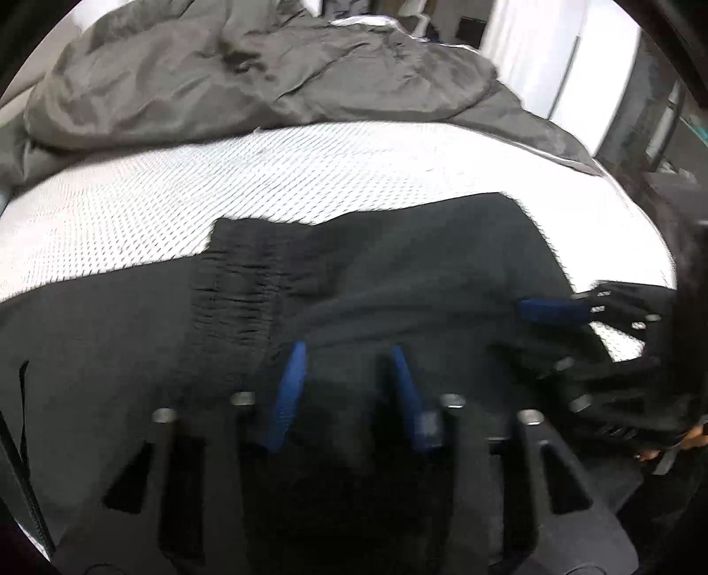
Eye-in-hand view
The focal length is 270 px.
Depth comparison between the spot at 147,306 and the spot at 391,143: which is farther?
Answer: the spot at 391,143
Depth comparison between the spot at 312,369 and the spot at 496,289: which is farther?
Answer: the spot at 496,289
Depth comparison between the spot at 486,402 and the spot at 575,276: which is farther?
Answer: the spot at 575,276
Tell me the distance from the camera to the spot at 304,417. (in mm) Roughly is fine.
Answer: 123 mm
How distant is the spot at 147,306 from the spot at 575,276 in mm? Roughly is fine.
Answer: 442 mm
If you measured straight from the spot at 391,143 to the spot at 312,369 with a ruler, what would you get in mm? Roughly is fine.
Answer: 381 mm
